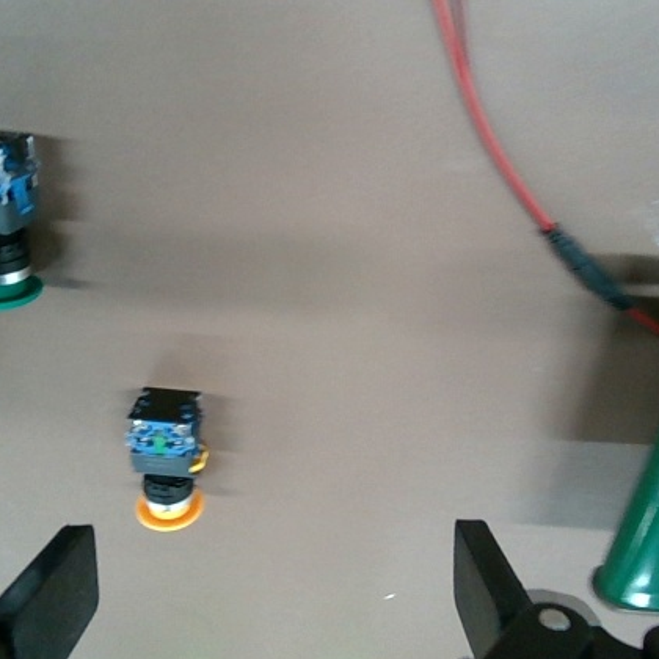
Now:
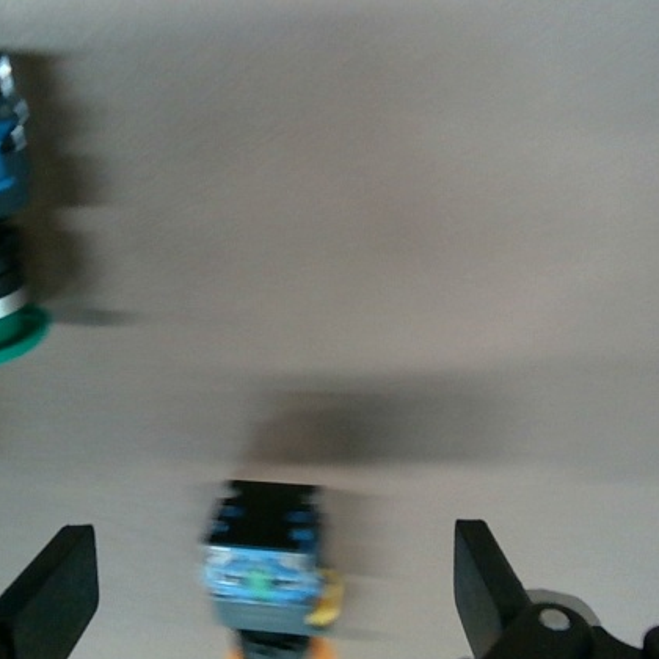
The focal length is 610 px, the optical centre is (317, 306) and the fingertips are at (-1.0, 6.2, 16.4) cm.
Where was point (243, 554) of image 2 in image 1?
[149, 424]
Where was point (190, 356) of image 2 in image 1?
[126, 310]
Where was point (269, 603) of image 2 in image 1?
[163, 456]
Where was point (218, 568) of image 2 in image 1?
[133, 434]
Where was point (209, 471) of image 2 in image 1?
[131, 381]
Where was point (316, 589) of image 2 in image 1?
[192, 447]
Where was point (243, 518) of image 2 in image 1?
[150, 406]
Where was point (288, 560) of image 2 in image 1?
[177, 428]
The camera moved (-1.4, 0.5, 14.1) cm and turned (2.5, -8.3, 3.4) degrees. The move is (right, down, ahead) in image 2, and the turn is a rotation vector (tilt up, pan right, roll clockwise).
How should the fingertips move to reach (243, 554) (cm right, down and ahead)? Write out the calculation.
Match in image 1: (149, 424)
Lens distortion: small
Without the rotation = (149, 424) rotated by (-2.5, 8.3, -3.4) degrees = (248, 455)
Shift in y = 455 - 554 = -99 px
Pixels from centre = 455 - 306 = 149 px
Depth = (focal length * move down - pixels from centre * move ahead) / shift = (610 * 0.5 - 149 * 14.1) / (-99) = (305 - 2100.9) / (-99) = -1795.9 / (-99) = 18.1 cm
Right of the camera = (x - centre x) * depth / focal length = (243 - 317) * 18.1 / 610 = -2.2 cm
Down from the camera = (y - centre y) * depth / focal length = (554 - 306) * 18.1 / 610 = 7.4 cm
From the fingertips = (right, down, depth) - fingertips = (-2.2, 7.4, 18.1) - (-1.0, 6.2, 16.4) = (-1.2, 1.2, 1.7) cm
Between the fingers? no
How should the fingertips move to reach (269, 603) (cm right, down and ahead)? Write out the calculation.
Match in image 1: (163, 456)
Lens distortion: small
Without the rotation = (163, 456) rotated by (-2.5, 8.3, -3.4) degrees = (263, 487)
Shift in y = 487 - 603 = -116 px
Pixels from centre = 487 - 306 = 181 px
Depth = (focal length * move down - pixels from centre * move ahead) / shift = (610 * 0.5 - 181 * 14.1) / (-116) = (305 - 2552.1) / (-116) = -2247.1 / (-116) = 19.4 cm
Right of the camera = (x - centre x) * depth / focal length = (269 - 317) * 19.4 / 610 = -1.5 cm
Down from the camera = (y - centre y) * depth / focal length = (603 - 306) * 19.4 / 610 = 9.4 cm
From the fingertips = (right, down, depth) - fingertips = (-1.5, 9.4, 19.4) - (-1.0, 6.2, 16.4) = (-0.5, 3.2, 3.0) cm
Between the fingers? no
